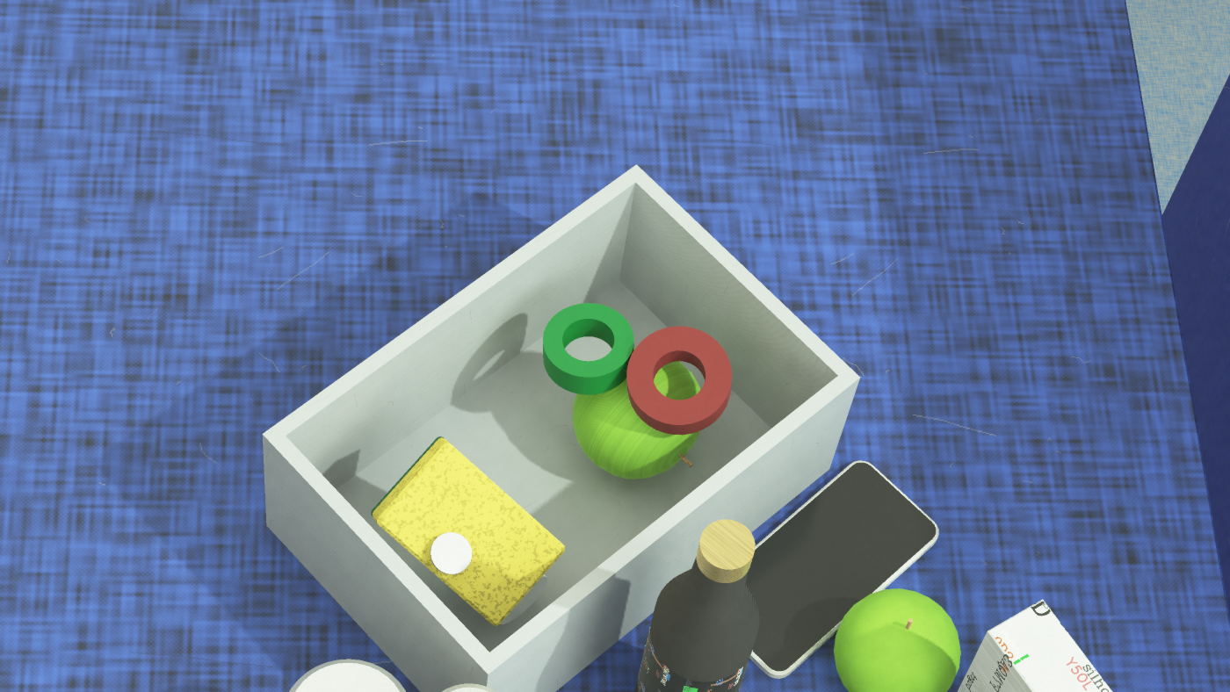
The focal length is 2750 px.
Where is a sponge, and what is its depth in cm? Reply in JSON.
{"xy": [477, 517], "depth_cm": 162.8}
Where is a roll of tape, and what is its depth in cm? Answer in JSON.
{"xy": [675, 350], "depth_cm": 167.7}
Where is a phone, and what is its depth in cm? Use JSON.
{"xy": [831, 563], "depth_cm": 172.7}
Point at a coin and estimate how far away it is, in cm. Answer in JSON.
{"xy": [451, 553], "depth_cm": 162.1}
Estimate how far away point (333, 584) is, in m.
1.678
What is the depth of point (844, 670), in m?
1.655
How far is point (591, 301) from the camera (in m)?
1.814
